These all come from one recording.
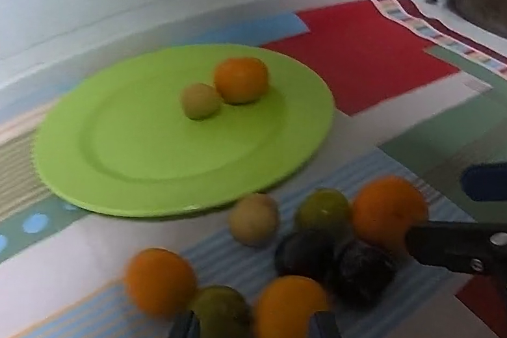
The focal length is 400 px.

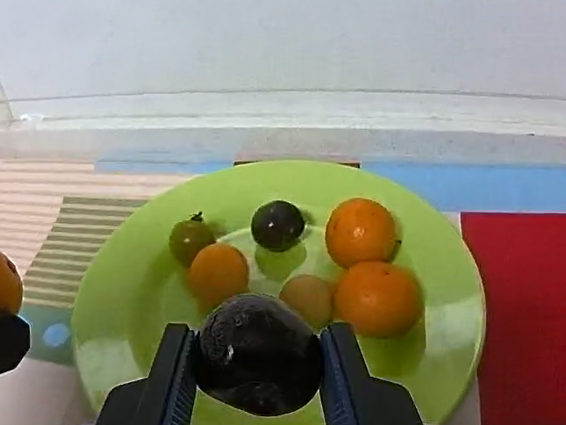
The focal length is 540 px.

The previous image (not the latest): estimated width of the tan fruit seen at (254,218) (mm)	27
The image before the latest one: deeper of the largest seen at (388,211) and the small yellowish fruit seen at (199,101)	small yellowish fruit
